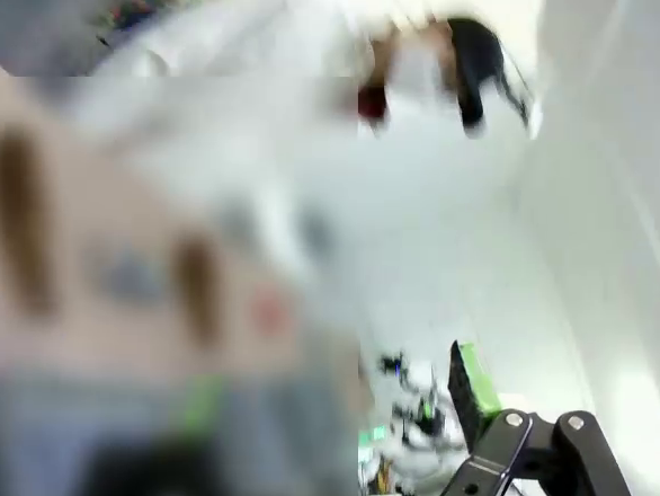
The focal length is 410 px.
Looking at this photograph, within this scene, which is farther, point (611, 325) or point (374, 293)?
point (374, 293)

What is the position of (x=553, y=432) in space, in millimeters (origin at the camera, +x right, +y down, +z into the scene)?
(56, 46, 85)

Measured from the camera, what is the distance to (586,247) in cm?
257.3

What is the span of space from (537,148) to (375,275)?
1850 millimetres

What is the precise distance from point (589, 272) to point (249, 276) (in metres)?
2.685

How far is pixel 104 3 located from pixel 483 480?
3.091 m

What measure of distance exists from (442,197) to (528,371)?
1724 millimetres

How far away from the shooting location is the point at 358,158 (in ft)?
9.486

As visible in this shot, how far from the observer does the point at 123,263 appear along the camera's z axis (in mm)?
516

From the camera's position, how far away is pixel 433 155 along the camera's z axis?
298.0 centimetres

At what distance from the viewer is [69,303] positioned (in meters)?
0.386

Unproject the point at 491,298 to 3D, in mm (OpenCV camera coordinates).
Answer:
(1453, 447, 3457)

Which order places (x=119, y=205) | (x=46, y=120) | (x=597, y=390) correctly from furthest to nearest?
(x=597, y=390)
(x=119, y=205)
(x=46, y=120)

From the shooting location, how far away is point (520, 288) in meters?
3.416

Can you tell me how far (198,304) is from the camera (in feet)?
2.295

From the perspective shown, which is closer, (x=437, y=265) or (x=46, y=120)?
(x=46, y=120)

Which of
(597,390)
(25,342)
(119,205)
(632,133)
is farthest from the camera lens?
(597,390)

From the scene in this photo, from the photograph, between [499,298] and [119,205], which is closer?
[119,205]

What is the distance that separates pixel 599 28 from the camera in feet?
4.861

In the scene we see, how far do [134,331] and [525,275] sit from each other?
359.0 centimetres

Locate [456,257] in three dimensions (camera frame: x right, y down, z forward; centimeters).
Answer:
(117.5, 8.7, 366.5)

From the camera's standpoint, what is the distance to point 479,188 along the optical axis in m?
3.508

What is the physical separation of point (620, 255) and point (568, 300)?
44.89 inches
